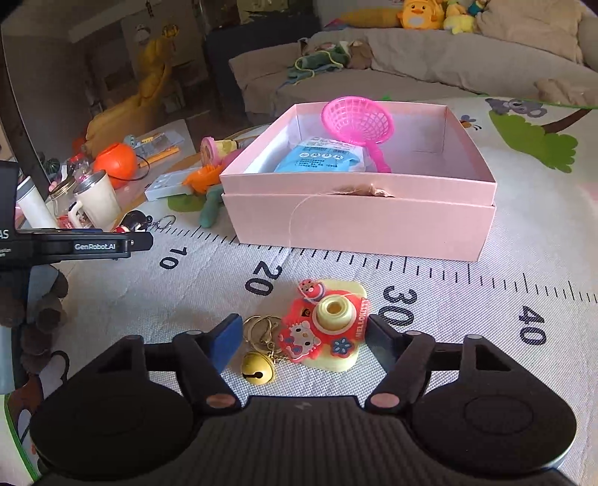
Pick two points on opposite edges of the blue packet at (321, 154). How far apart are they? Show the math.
Actual span ≈ 7.6 cm
Edge pixels: (285, 155), (364, 154)
Span in pixels = √((364 - 285)² + (155 - 154)²) = 79 px
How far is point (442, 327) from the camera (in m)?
0.15
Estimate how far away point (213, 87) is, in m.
1.98
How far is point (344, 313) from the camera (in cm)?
11.9
